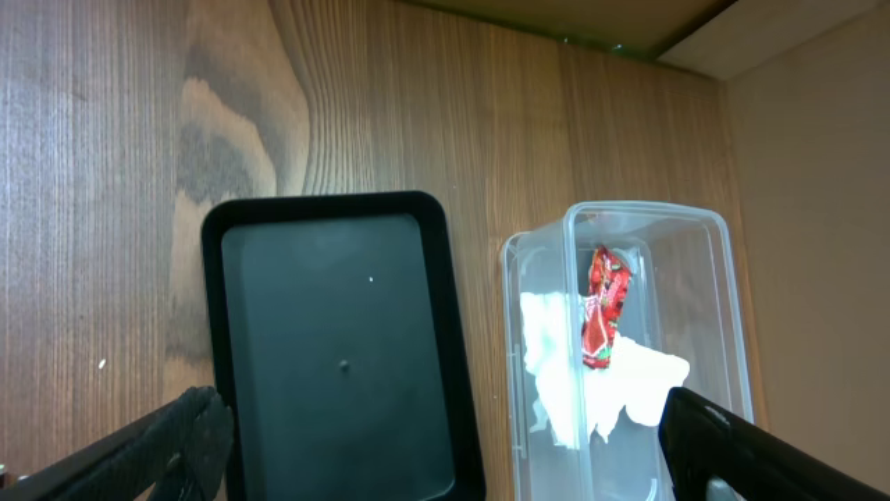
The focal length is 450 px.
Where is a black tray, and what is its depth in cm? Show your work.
Pixel: (334, 334)
Opposite edges: (215, 366), (461, 339)
Size in the image = sqrt((461 - 215)^2 + (366 - 339)^2) = 247 px
Real size ≈ 19.8 cm
Distance = focal length * real size / size in the image = 450 * 19.8 / 247 = 36.1 cm
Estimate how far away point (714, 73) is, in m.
0.590
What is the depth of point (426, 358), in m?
0.399
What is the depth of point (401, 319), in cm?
39.6
